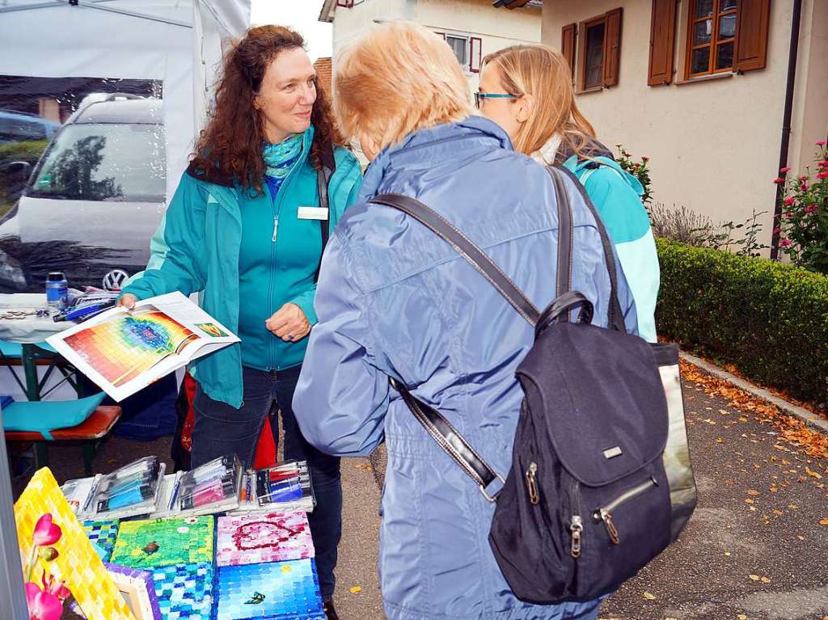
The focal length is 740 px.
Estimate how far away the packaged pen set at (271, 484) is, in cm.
213.5
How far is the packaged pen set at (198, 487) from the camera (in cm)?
208.2
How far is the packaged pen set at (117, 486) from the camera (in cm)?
202.1
